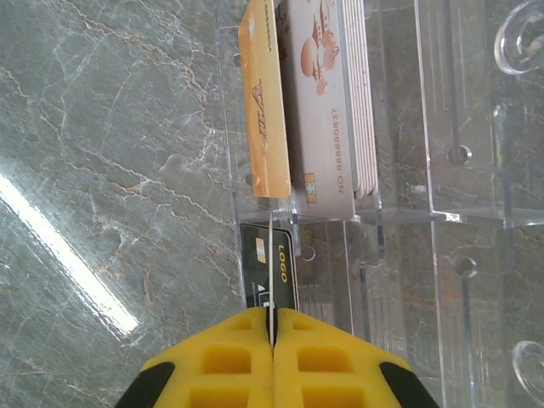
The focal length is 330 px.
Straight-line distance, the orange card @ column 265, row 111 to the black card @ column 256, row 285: 80 mm.
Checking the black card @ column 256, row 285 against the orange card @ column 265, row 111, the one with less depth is the orange card.
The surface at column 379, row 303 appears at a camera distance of 178 mm.
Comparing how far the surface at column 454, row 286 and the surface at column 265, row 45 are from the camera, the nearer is the surface at column 265, row 45.
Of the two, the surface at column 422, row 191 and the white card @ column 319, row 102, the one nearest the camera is the white card @ column 319, row 102.
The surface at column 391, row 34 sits 171 mm from the camera.
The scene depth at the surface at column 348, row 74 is 98 mm.
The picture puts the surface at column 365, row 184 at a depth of 99 mm.
